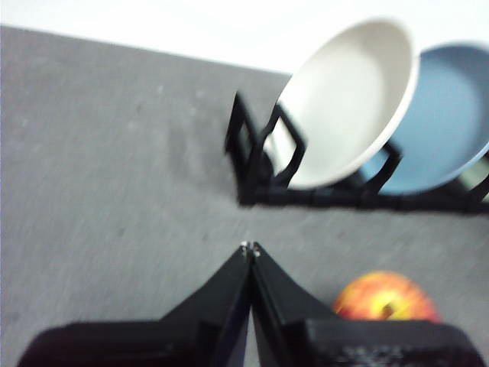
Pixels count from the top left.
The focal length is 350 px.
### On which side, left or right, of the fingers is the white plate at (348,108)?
Right.

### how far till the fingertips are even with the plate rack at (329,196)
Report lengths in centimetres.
25.2 centimetres.

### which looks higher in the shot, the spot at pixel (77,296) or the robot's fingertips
The robot's fingertips.

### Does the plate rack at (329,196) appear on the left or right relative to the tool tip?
Right.

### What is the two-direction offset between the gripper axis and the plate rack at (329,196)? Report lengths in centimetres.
Right 9.1 centimetres, then down 8.0 centimetres.

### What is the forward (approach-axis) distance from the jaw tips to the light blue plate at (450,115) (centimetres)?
30.1 centimetres.

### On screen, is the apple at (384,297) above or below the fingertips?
Below.

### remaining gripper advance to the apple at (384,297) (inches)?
3.1 inches.

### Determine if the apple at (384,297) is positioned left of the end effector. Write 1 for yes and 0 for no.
0

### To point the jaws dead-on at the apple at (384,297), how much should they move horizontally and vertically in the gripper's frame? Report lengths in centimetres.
Right 9.0 centimetres, then down 8.1 centimetres.

